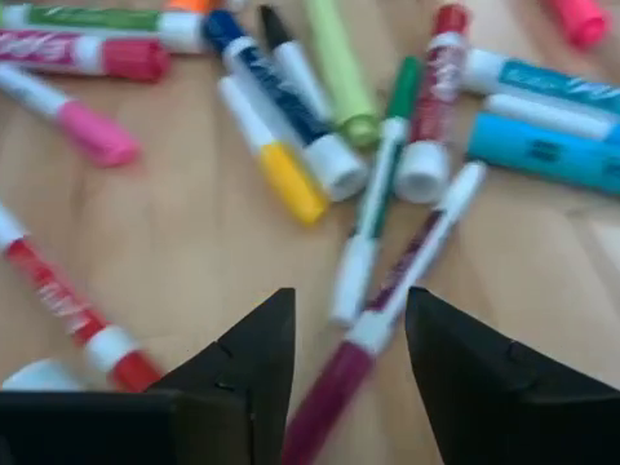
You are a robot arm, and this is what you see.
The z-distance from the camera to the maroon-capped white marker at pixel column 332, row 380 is 4.7 in.
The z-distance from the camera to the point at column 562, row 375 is 2.5 in.
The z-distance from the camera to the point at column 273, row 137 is 6.6 in.
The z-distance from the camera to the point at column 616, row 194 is 6.6 in.
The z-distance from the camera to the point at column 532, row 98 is 7.3 in.
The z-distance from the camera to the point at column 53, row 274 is 5.4 in.
